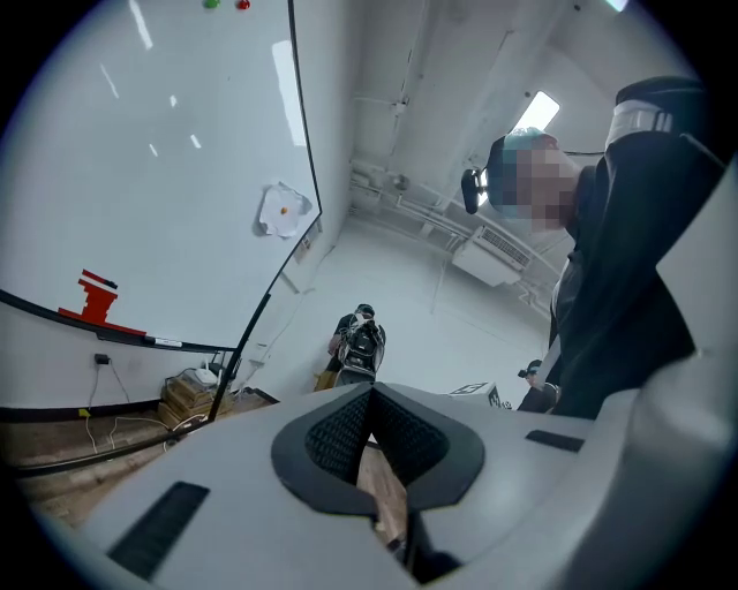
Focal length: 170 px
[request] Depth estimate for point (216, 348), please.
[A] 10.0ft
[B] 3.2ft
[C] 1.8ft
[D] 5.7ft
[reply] [C] 1.8ft
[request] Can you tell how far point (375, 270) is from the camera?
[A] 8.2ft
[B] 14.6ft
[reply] [A] 8.2ft
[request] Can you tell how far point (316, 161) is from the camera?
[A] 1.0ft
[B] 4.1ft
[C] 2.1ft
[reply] [B] 4.1ft
